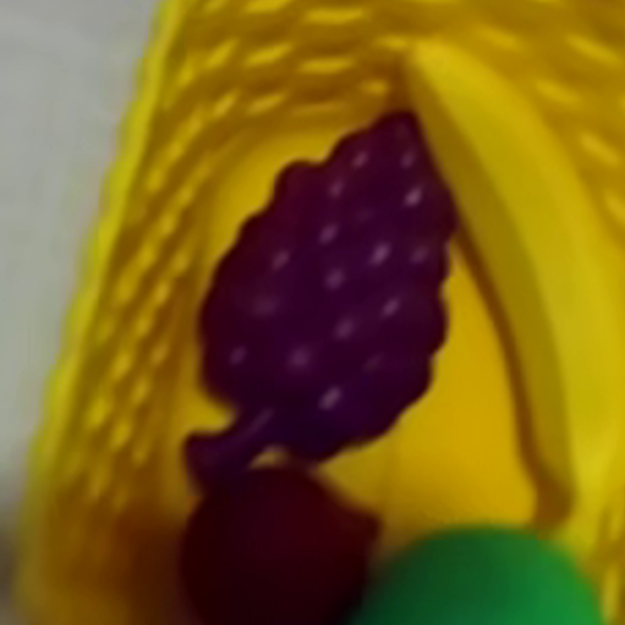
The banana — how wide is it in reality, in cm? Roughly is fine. 4
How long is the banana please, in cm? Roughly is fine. 13
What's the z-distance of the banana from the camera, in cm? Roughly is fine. 29
